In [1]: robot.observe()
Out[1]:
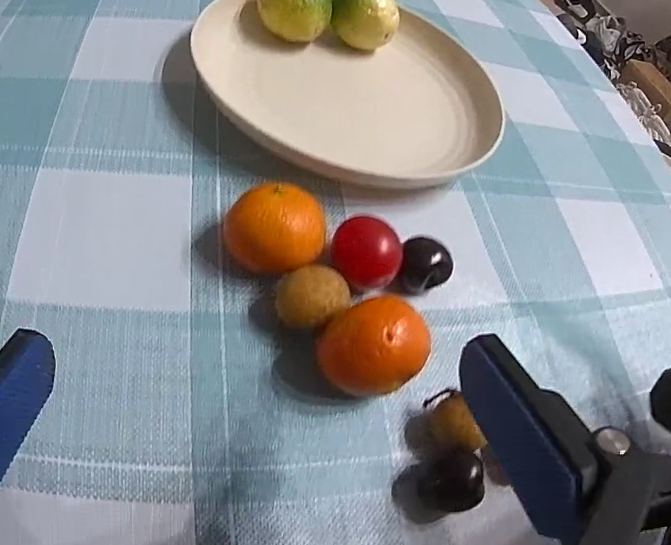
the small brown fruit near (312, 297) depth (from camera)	6.8 inches.
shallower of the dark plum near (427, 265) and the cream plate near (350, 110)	The dark plum.
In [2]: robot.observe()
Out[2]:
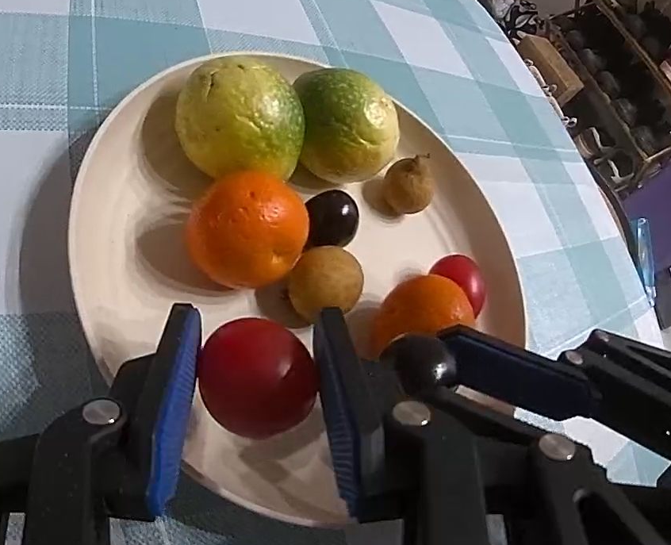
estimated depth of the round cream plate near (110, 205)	5.7 inches.
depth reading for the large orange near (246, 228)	5.6 inches.
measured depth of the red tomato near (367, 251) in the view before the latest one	7.4 inches.
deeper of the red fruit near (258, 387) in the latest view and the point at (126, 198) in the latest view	The point at (126, 198) in the latest view.
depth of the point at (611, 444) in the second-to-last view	2.9 inches.
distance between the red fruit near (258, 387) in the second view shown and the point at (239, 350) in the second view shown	0.4 inches.
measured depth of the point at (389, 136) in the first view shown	10.4 inches.
